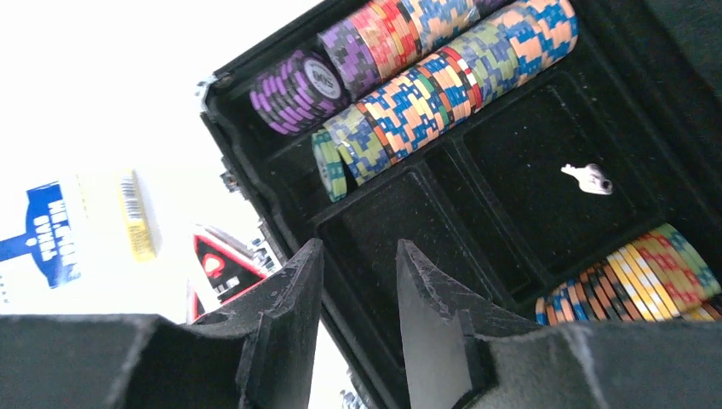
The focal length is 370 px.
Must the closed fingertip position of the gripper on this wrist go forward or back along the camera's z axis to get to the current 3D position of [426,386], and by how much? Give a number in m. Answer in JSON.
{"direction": "back", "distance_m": 0.069}

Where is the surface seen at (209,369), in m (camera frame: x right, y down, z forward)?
(-0.019, 0.020, 0.044)

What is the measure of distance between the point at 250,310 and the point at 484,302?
53mm

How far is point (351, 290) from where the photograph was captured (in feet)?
0.685

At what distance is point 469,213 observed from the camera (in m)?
0.219

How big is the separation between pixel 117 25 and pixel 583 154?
1.041ft

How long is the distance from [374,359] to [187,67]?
0.722ft

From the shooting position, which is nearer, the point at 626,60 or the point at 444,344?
the point at 444,344

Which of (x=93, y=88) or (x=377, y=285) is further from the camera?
(x=93, y=88)

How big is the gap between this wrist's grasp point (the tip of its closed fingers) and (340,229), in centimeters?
7.6

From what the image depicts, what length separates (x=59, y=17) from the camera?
0.835ft

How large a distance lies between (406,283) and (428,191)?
111 mm

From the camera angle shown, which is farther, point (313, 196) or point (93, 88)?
point (93, 88)

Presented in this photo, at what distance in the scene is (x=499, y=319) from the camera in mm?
73

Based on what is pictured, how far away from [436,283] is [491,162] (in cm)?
14.3

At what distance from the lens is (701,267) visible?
0.571ft

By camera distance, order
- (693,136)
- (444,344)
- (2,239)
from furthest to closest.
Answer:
(2,239) → (693,136) → (444,344)

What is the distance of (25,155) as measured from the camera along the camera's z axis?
253 millimetres

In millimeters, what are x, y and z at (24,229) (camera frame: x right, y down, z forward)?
(-214, 16, 229)

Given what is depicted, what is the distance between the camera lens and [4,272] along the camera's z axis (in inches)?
9.02

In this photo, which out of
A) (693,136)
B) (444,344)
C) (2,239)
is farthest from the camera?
(2,239)

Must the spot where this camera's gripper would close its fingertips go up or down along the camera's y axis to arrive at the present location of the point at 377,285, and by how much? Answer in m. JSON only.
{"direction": "down", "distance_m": 0.032}

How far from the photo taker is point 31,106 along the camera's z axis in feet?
0.832

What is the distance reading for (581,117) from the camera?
0.212 metres

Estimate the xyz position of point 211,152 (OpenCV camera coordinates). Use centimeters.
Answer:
(-10.1, -3.5, 24.3)

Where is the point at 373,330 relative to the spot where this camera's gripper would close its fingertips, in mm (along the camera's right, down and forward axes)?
(7, 53, 56)
